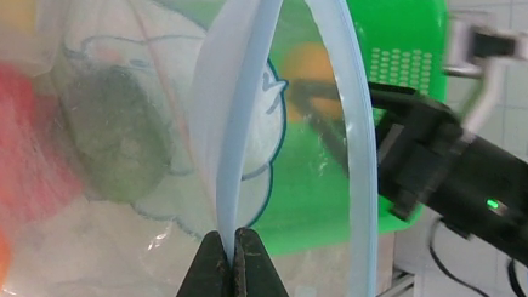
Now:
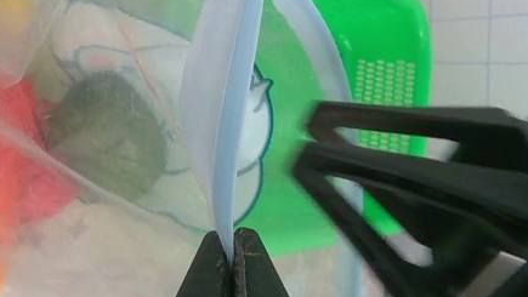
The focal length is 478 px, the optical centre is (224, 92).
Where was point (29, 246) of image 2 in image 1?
[32, 243]
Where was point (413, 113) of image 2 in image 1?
moved
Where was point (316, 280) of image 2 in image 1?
[323, 271]
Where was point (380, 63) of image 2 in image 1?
[396, 52]
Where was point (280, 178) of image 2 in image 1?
[290, 171]
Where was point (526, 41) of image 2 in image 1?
out of view
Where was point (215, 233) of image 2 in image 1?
on the gripper
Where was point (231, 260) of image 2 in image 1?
on the gripper
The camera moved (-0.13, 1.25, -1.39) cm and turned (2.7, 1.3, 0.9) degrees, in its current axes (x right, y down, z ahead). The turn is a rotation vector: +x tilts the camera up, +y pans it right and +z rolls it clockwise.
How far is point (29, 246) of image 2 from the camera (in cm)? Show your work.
Match in image 1: (32, 243)
Lens distortion: small
Corrected for the turn = (32, 243) rotated by (-2.7, -1.3, -0.9) degrees = (19, 273)
Shift in y = 273 - 246 = 27 px
Pixels from centre = 273 - 92 = 181 px
Depth = (focal length × move down - pixels from centre × move ahead) / shift = (478 × 1.25 - 181 × (-1.39)) / 27 = (597.5 - (-251.59)) / 27 = 849.09 / 27 = 31.4 cm
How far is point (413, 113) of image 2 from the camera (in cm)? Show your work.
Match in image 1: it moved, so can't triangulate
Depth by eye ≈ 18.4 cm
